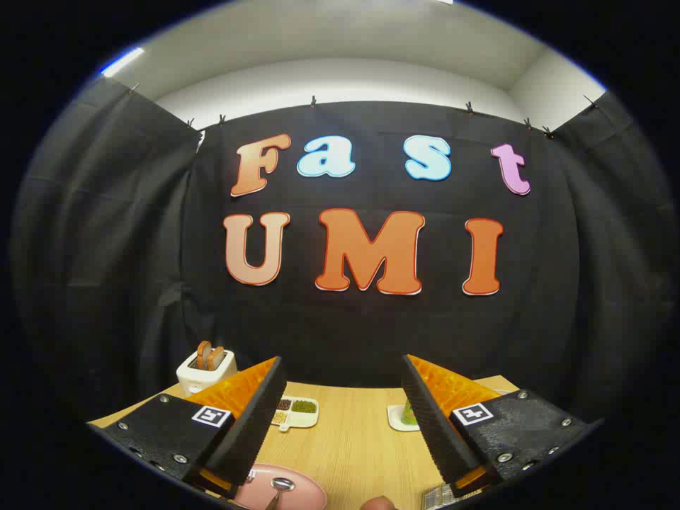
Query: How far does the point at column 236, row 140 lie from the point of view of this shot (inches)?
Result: about 35 in
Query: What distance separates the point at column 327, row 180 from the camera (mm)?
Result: about 811 mm
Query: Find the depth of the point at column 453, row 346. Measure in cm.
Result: about 70 cm
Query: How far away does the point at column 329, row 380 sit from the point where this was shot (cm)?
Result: about 76 cm
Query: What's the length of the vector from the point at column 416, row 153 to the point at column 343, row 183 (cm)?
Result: about 32 cm
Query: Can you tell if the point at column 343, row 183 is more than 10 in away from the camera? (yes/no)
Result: yes
